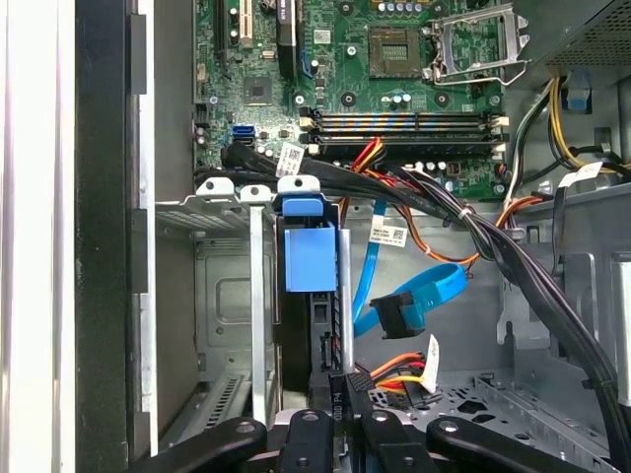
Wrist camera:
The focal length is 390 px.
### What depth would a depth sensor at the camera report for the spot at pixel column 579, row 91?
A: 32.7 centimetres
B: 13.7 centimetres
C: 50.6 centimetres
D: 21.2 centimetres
A

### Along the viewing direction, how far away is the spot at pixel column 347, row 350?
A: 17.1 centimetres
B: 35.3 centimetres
A

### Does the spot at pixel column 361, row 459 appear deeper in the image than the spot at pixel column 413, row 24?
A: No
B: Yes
A

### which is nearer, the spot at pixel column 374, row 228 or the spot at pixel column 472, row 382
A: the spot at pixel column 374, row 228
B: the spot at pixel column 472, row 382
A

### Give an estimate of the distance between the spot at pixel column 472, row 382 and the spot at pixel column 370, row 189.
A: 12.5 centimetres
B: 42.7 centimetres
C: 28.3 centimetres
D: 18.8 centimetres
D

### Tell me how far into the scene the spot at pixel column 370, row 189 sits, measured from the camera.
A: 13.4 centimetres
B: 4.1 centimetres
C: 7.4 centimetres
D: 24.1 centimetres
D

